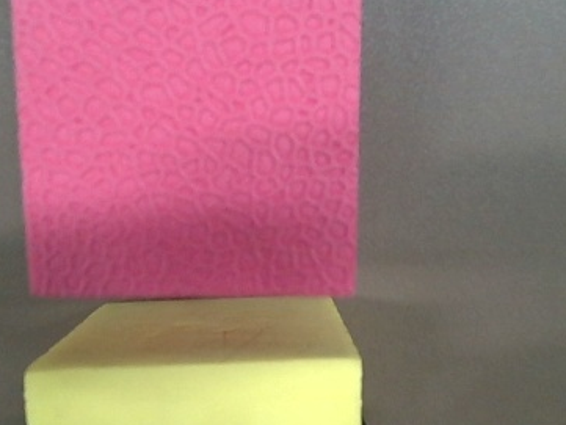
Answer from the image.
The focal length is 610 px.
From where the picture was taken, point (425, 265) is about 17.2 centimeters away.
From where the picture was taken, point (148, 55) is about 10.9 centimeters away.
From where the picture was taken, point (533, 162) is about 16.9 centimeters away.
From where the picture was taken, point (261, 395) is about 10.7 centimeters away.
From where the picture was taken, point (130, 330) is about 13.0 centimeters away.
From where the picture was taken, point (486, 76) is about 16.4 centimeters away.
